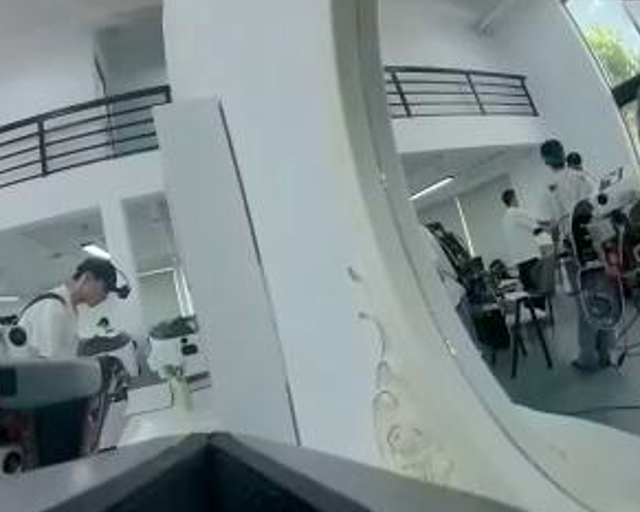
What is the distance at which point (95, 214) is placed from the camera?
2.708m

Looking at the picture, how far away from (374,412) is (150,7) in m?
4.612

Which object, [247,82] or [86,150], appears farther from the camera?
[86,150]

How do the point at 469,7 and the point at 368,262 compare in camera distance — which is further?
the point at 469,7

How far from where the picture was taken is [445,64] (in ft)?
14.074

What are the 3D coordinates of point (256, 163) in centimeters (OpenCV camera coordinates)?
(-15.8, -24.3, 84.7)

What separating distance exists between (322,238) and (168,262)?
3.310 m

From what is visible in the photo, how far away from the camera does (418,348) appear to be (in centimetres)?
34.6

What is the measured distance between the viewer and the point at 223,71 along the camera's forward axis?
93.8cm

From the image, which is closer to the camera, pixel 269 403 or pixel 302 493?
pixel 302 493

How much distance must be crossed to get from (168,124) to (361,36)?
887 millimetres

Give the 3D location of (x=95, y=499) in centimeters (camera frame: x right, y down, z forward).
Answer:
(-4.6, 5.6, 5.2)

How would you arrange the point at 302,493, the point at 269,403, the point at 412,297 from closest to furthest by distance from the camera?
1. the point at 302,493
2. the point at 412,297
3. the point at 269,403

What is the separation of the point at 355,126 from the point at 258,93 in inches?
15.59

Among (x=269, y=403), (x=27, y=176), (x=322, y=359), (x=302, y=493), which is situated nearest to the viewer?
(x=302, y=493)

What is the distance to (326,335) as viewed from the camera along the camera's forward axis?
2.012ft

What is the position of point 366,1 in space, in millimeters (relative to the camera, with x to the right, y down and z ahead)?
(63, -263, 313)

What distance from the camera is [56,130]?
2618mm

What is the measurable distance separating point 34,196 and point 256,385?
3.087m

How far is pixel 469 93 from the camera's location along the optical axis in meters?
4.395

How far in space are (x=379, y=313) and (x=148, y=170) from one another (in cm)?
308.9

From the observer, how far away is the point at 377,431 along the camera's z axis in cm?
46.0

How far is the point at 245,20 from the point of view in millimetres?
610
